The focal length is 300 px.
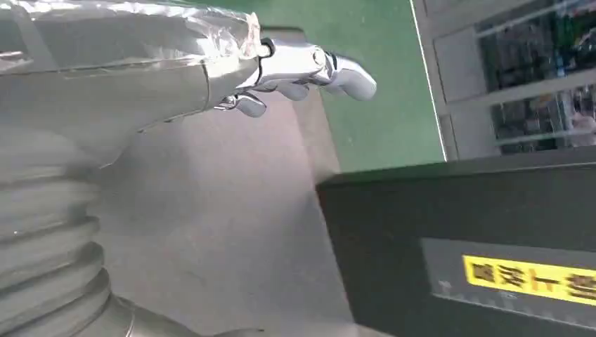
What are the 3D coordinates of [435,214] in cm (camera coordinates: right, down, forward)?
(9.5, 3.2, 21.6)

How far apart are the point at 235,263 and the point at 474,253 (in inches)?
6.63

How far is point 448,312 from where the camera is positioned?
0.231m

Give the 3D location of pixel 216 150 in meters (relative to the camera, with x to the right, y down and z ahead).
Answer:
(-0.064, -0.014, 0.220)

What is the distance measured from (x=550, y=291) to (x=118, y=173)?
0.266 meters

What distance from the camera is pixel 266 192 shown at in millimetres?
249

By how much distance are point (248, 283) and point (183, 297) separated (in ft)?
0.165

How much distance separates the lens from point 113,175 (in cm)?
17.0

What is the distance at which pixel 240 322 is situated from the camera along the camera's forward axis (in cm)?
21.7

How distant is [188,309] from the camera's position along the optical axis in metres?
0.191

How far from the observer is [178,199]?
0.641ft

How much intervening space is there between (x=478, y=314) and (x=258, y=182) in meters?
0.190

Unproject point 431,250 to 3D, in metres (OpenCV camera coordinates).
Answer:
(0.097, 0.061, 0.226)

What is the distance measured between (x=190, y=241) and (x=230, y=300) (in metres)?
0.054

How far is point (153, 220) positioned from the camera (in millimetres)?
183

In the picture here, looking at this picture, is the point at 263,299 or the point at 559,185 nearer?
the point at 559,185

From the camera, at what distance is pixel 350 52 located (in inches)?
16.01

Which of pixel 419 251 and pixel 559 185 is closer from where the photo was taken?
pixel 559 185

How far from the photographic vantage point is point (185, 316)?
19.0 centimetres

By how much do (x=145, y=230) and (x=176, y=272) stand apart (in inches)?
1.32
